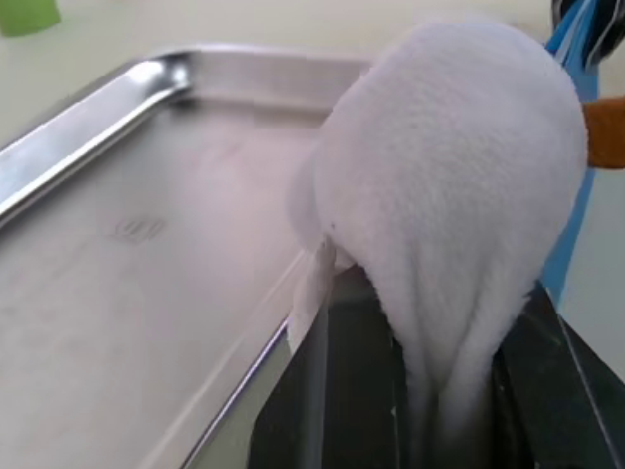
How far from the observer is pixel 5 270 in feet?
1.006

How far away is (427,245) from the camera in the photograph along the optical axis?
6.9 cm

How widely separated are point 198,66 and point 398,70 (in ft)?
1.164

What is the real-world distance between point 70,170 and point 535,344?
342 mm

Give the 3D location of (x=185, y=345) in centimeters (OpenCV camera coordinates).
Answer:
(-4.6, 4.1, 24.5)

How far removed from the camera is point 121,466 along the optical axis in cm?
20.6

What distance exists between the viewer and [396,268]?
70 millimetres

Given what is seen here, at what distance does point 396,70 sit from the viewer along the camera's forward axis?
0.266ft

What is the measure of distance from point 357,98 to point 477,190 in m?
0.023

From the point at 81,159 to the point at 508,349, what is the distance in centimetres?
34.5

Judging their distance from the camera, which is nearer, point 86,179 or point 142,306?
point 142,306

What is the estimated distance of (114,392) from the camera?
0.767ft

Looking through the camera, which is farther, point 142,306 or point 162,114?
point 162,114

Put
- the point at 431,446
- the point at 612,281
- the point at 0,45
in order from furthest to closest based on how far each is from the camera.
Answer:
the point at 0,45
the point at 612,281
the point at 431,446

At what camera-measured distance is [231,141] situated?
0.369m

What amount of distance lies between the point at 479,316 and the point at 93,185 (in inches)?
12.57

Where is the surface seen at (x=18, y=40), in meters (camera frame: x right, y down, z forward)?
(-0.262, -0.174, 0.590)

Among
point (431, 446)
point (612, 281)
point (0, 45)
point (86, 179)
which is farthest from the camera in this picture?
point (0, 45)

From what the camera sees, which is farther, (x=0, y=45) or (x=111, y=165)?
(x=0, y=45)

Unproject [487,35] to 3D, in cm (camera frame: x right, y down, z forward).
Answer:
(2.3, -2.6, 8.1)

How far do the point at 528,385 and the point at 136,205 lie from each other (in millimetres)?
293

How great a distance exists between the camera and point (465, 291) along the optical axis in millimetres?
68

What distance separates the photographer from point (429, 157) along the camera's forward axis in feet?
0.235
